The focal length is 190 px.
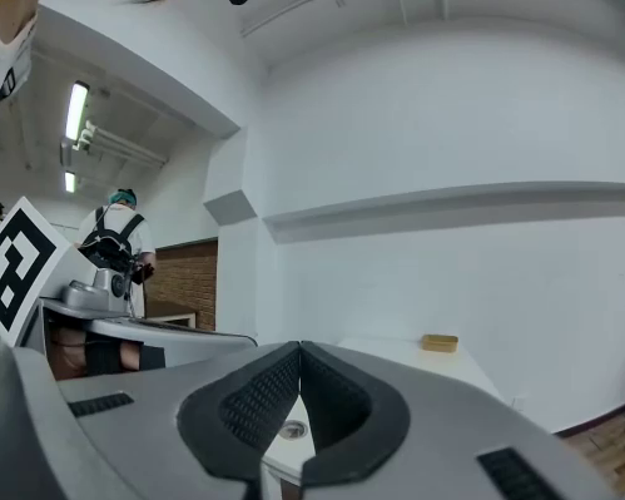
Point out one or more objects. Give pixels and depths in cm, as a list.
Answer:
- small tan block (440, 342): 76.8 cm

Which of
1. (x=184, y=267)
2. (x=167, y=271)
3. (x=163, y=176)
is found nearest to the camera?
(x=184, y=267)

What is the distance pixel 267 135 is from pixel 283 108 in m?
0.275

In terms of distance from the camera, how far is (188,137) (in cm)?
219.3

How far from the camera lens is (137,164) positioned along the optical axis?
2.819 m

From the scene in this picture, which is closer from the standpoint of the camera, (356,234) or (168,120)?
(356,234)

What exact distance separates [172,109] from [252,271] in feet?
8.737

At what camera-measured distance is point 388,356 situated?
729 mm

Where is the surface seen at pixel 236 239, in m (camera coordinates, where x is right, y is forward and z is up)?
(-0.535, 1.260, 0.070)

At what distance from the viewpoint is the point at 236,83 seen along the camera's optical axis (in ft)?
3.823

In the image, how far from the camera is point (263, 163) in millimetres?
1257

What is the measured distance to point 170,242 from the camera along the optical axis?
1.887 meters

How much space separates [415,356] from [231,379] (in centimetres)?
88.9

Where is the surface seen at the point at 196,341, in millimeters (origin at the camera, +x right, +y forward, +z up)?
(-67, 93, -54)

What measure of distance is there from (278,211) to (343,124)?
0.679m

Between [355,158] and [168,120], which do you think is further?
[168,120]

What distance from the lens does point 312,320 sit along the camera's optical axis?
3.714ft

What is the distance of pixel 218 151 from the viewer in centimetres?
128.7
